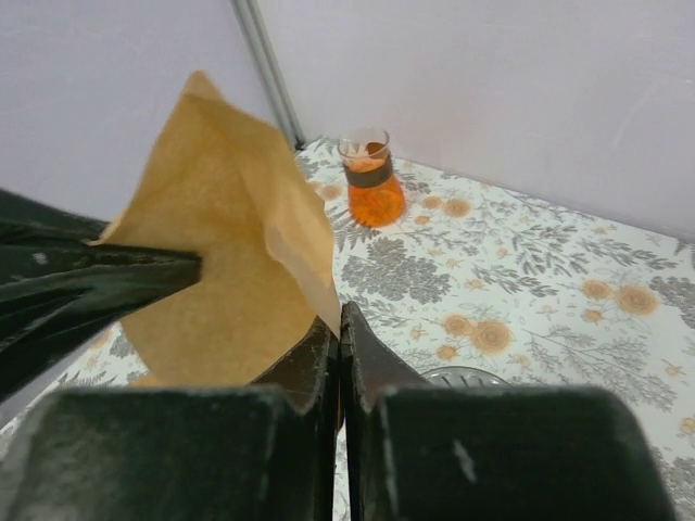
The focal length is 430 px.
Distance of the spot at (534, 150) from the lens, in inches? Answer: 22.6
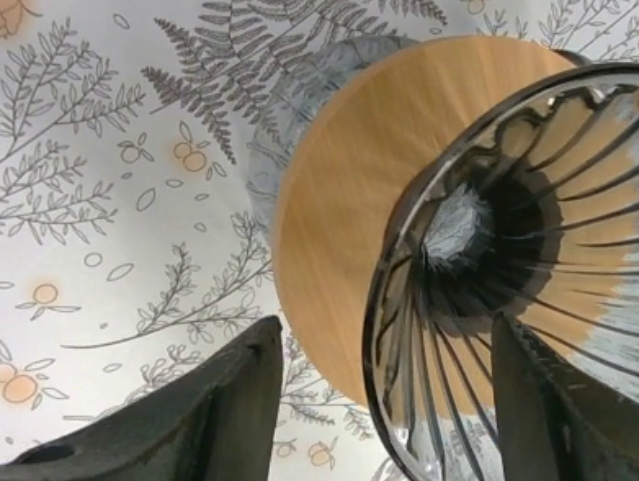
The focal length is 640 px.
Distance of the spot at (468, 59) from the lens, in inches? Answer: 6.7
